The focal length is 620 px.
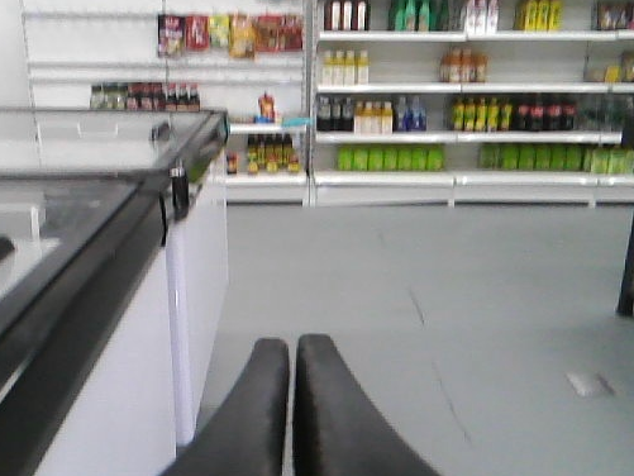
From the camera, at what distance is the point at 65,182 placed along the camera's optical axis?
942 mm

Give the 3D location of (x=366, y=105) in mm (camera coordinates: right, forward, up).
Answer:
(303, 3851, 816)

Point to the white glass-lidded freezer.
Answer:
(114, 415)

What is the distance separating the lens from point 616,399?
1.94m

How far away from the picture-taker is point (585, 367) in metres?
2.12

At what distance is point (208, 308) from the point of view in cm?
141.0

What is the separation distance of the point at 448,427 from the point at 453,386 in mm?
214

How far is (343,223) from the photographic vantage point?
356.5cm

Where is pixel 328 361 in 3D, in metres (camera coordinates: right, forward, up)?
(0.002, 0.105, -0.021)

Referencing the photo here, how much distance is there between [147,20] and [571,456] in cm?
340.9

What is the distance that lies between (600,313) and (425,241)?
3.251ft

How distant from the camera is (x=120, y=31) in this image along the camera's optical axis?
12.804 ft

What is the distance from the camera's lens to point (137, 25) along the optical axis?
390.0 cm

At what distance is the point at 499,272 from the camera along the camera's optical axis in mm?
2900

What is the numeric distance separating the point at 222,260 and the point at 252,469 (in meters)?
1.64

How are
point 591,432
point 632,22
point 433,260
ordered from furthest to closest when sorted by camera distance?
point 632,22, point 433,260, point 591,432

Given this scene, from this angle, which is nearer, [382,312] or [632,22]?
[382,312]

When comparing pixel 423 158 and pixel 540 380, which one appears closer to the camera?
pixel 540 380
